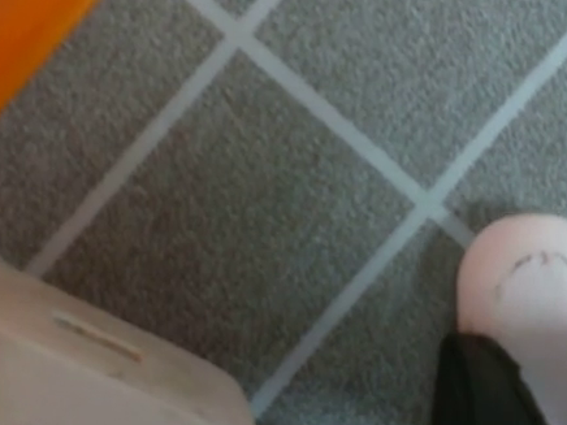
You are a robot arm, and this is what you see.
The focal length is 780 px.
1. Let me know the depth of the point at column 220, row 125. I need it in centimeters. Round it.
12
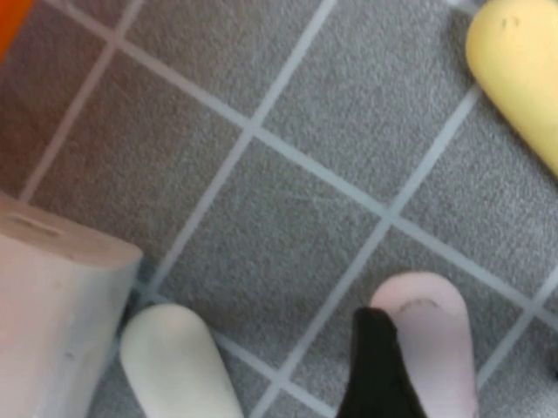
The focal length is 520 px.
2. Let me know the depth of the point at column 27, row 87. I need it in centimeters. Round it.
14
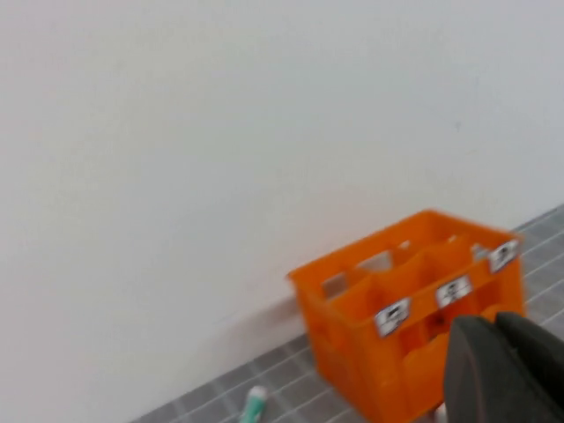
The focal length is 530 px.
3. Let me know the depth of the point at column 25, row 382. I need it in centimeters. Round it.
56
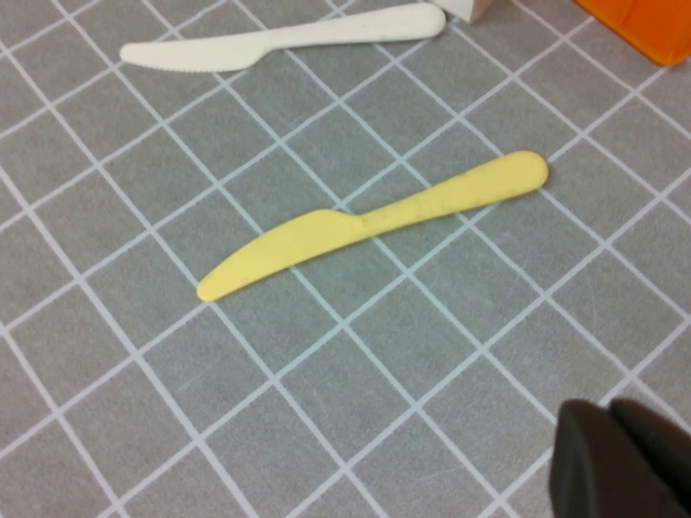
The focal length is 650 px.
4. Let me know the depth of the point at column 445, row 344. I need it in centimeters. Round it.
29
